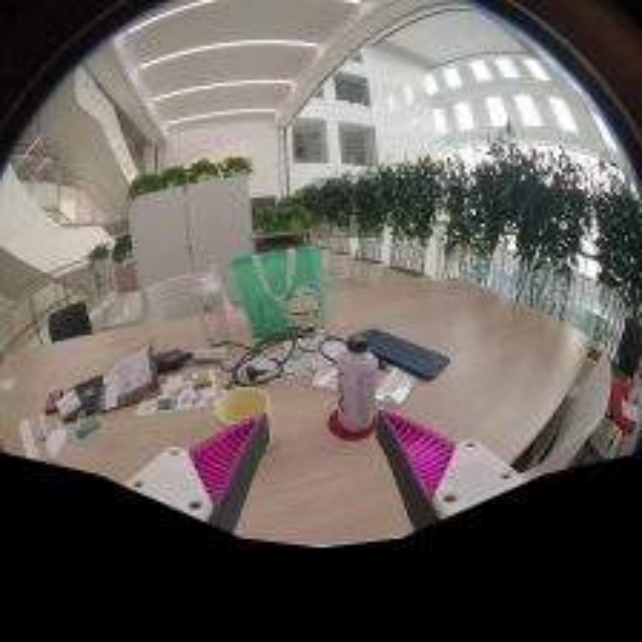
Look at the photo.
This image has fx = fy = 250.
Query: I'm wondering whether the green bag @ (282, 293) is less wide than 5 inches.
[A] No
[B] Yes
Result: A
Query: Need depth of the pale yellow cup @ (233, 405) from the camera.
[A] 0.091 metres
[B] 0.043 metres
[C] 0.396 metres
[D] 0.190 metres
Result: C
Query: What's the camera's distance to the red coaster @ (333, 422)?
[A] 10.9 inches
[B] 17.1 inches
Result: B
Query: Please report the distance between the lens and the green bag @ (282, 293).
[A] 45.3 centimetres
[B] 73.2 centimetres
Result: B
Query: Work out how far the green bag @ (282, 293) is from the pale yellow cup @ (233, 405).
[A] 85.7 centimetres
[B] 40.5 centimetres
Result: B
